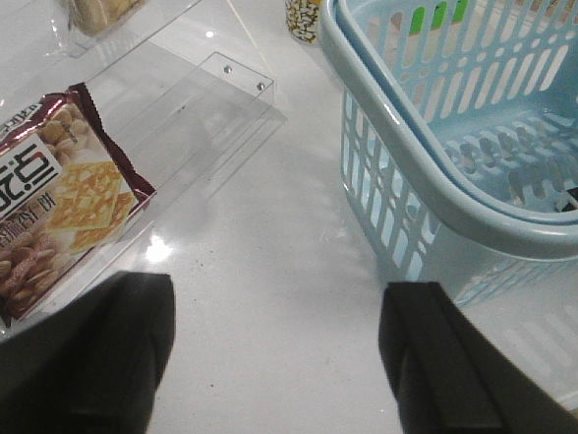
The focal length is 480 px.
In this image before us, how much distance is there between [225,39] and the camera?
56.9 centimetres

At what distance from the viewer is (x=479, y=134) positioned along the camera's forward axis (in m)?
0.485

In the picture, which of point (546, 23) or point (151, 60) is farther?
point (151, 60)

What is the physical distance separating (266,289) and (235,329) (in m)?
0.041

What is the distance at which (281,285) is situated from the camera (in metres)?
0.400

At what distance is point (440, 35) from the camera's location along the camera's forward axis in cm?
38.8

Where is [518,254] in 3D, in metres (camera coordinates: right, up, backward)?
(0.105, -0.017, -0.224)

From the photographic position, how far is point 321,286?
1.315ft

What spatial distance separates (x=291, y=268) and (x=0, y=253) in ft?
0.702

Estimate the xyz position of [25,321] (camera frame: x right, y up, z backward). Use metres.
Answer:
(-0.198, -0.078, -0.365)

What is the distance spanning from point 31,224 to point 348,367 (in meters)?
0.249

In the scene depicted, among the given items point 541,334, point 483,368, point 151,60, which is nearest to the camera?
point 483,368

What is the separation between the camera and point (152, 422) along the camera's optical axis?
0.343 metres

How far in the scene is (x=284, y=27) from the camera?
0.584m

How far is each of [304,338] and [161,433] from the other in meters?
0.120

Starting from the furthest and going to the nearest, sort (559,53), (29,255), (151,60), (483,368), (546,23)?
1. (151,60)
2. (559,53)
3. (546,23)
4. (29,255)
5. (483,368)

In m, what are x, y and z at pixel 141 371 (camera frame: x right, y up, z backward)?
(-0.026, -0.027, -0.086)

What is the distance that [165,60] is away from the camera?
1.797 ft

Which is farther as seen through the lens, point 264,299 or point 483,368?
point 264,299

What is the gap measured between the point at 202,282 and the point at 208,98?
0.216m

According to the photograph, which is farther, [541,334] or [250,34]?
[250,34]

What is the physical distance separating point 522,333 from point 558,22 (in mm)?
284

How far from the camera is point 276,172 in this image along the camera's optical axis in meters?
0.464
